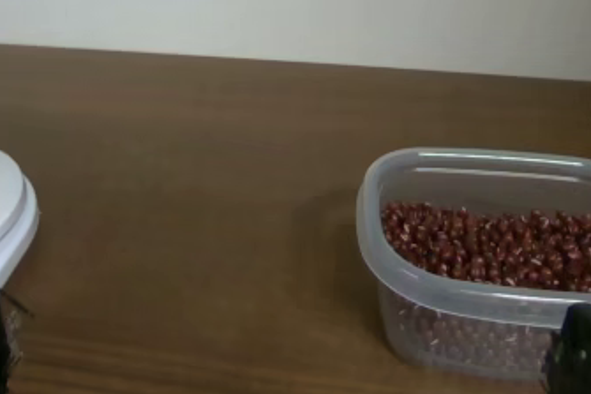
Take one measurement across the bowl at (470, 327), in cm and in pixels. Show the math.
Real size: about 12.4 cm
Edges: (531, 379), (542, 153)
Apparent size = sqrt((542 - 531)^2 + (379 - 153)^2) = 226 px
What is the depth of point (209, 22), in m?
0.618
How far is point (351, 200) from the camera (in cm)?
41.3
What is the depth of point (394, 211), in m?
0.324
